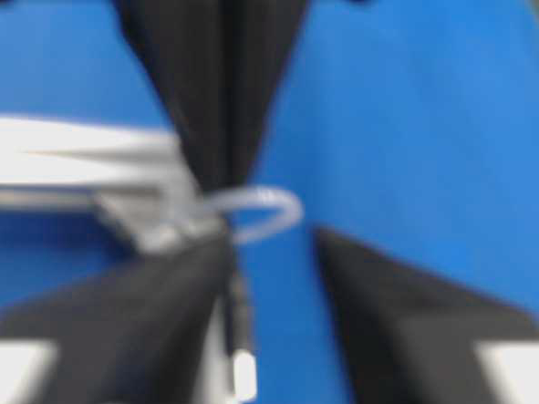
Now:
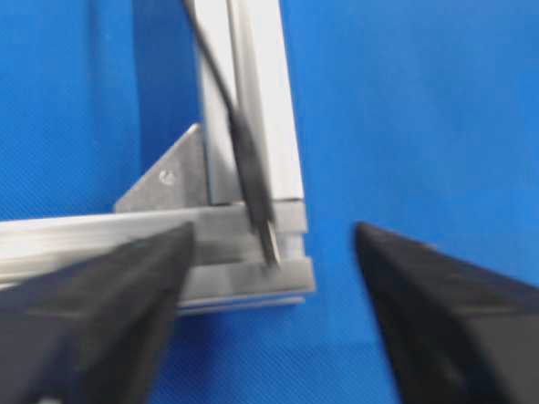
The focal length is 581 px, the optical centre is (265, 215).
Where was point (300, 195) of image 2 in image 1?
out of view
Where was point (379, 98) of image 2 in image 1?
out of view
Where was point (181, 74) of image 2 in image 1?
out of view
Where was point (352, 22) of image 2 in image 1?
out of view
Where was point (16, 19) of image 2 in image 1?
out of view
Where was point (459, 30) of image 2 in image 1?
out of view
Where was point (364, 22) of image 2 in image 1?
out of view
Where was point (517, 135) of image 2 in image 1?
out of view
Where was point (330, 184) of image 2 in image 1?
out of view
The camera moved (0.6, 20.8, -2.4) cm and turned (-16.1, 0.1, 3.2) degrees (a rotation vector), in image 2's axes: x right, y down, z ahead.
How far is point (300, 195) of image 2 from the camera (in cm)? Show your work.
In image 1: out of view, so can't triangulate
Depth ≈ 19.2 cm
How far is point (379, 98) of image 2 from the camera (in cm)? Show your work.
In image 1: out of view, so can't triangulate
Depth ≈ 23.6 cm
